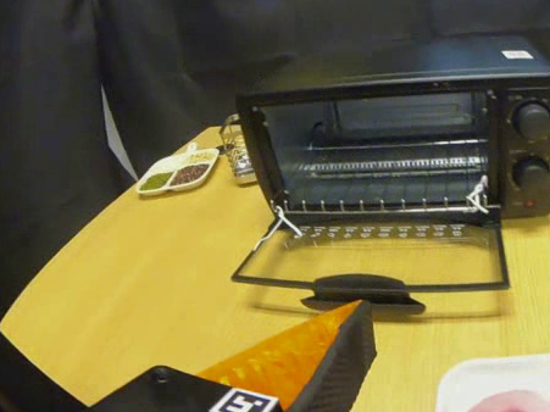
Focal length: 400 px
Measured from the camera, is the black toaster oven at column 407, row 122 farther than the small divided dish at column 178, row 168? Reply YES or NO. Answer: NO
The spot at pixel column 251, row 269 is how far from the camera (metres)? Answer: about 0.461m
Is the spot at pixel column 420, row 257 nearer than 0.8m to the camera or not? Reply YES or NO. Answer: YES
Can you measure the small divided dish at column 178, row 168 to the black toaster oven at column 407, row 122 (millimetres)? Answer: about 440mm
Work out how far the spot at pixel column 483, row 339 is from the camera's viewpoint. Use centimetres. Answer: about 27.6cm
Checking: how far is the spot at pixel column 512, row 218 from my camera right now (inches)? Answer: about 14.5in
